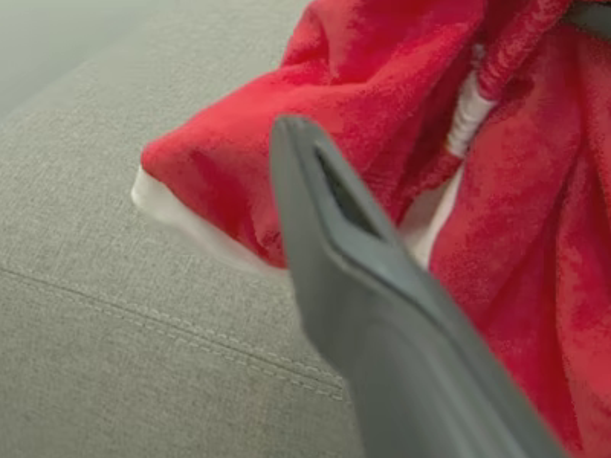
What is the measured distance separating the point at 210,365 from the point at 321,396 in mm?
55

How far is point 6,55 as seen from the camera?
91.8 centimetres

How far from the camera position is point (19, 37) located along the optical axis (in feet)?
3.072

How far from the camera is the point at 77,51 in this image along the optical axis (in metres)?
1.080

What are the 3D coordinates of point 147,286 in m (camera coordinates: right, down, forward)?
(-0.083, 0.032, 0.409)

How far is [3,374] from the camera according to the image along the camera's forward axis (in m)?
0.427

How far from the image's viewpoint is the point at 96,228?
17.02 inches

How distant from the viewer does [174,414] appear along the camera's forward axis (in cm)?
39.2

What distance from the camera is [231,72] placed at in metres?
0.554

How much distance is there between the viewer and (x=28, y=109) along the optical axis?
1.820 feet

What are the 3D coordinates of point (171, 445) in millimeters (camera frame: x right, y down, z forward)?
(-67, 108, 395)

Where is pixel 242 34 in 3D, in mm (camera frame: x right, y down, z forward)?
(-48, -160, 616)

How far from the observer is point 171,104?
0.521 m
